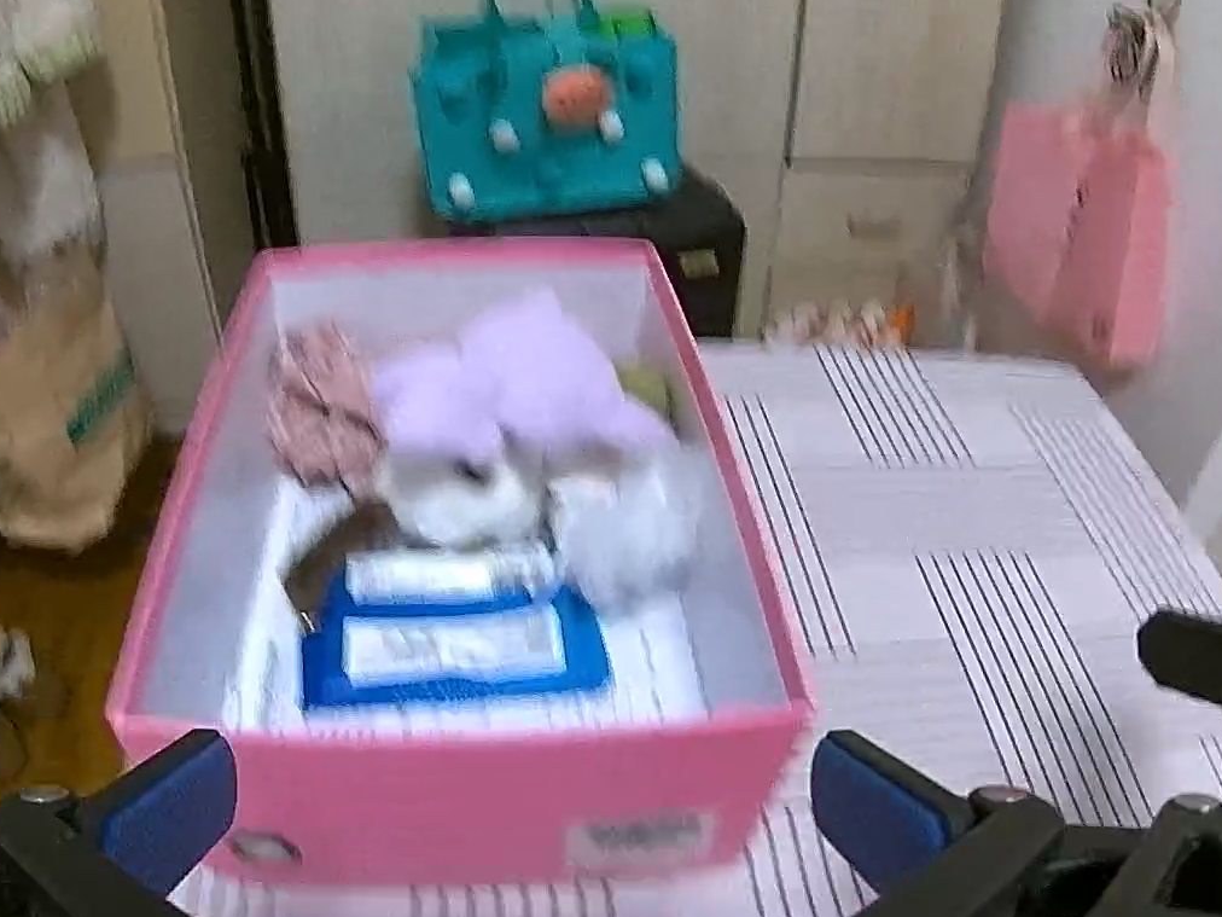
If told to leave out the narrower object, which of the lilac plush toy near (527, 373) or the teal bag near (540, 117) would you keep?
The teal bag.

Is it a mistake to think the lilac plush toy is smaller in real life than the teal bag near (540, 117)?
No.

